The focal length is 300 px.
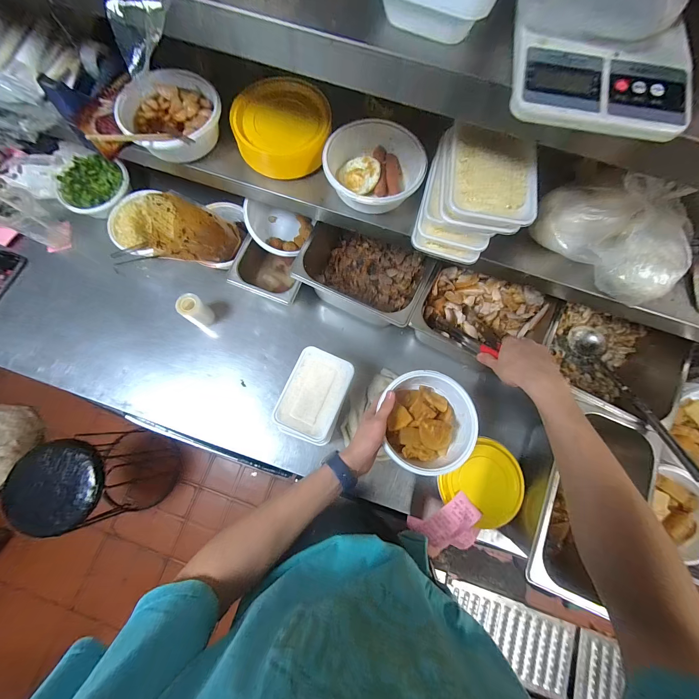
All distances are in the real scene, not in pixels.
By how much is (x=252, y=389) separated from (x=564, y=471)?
0.595 metres

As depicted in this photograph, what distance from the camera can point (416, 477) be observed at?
66.0 centimetres

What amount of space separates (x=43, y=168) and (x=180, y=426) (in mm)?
787

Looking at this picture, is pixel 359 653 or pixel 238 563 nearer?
pixel 359 653

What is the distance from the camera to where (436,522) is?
60.2cm

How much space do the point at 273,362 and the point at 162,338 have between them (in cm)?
28.4

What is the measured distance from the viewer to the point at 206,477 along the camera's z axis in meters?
1.376

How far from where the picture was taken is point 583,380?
708 millimetres

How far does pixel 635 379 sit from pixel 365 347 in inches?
24.26

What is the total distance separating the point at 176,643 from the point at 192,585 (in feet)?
0.216

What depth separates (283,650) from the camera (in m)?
0.248

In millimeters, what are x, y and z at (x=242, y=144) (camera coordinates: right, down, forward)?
(-190, -366, 535)

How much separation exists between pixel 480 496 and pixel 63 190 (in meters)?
1.230

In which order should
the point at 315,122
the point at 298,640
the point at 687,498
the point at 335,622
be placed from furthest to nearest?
the point at 687,498
the point at 315,122
the point at 335,622
the point at 298,640

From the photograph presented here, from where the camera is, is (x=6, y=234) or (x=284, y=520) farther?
(x=6, y=234)

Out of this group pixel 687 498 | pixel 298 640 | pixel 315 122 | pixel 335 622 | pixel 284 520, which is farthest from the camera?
pixel 687 498

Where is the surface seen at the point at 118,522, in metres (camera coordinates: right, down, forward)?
(-1.006, 0.756, 1.308)

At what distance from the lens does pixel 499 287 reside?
678 millimetres

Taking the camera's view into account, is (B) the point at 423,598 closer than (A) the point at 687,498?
Yes

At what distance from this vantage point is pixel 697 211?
0.557 meters

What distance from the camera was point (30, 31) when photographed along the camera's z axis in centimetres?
56.5

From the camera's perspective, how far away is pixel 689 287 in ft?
1.685

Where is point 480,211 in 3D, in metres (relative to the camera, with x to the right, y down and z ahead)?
(0.168, -0.178, 0.385)
